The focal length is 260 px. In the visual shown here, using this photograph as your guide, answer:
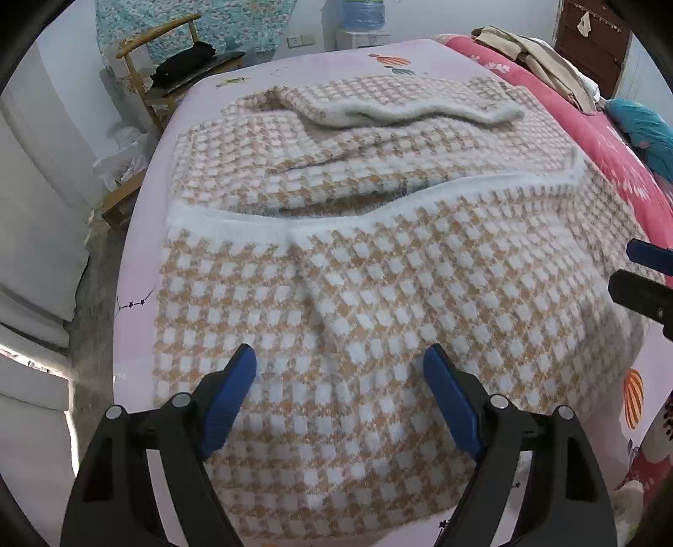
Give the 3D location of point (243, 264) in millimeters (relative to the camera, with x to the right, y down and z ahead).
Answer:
(-53, -11, 140)

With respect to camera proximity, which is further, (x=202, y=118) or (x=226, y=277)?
(x=202, y=118)

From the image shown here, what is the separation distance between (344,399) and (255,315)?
0.062 m

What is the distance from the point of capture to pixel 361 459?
93 mm

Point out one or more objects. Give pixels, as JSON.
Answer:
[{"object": "wooden chair", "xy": [135, 75]}, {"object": "water dispenser", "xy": [361, 25]}]

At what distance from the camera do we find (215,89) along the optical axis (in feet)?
1.030

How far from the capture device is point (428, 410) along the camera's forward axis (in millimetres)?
98

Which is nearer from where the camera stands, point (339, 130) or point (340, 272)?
point (340, 272)

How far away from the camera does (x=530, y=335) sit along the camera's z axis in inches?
3.82

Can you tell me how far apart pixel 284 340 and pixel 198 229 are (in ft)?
0.274

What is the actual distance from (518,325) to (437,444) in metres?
0.067

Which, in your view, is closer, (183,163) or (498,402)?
(498,402)

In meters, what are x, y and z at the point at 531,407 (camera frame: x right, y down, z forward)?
(0.091, 0.058, 0.085)

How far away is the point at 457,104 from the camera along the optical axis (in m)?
0.169

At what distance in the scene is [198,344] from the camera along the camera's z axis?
124 mm

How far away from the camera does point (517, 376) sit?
0.091 m

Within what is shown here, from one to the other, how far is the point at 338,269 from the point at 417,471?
0.345ft

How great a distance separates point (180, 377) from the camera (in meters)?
0.112
